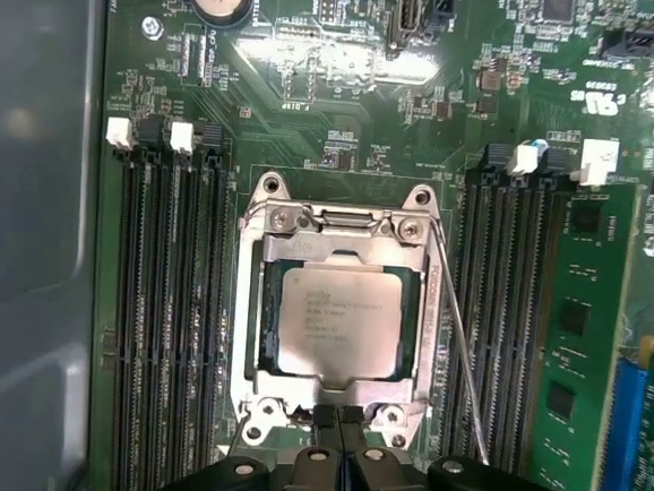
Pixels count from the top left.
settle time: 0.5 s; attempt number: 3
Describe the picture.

A gripper reaches toward a processor in a metal socket on a green circuit board, with memory slots on both sides.

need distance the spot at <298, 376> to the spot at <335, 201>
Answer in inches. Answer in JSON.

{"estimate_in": 2.6}

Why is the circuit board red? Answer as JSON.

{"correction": "The circuit board is green, not red."}

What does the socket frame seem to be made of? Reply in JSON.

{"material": "metal"}

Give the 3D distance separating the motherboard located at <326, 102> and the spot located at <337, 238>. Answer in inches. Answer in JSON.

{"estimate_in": 2.0}

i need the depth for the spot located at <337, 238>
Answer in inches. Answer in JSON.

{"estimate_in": 6.4}

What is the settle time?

0.5 s

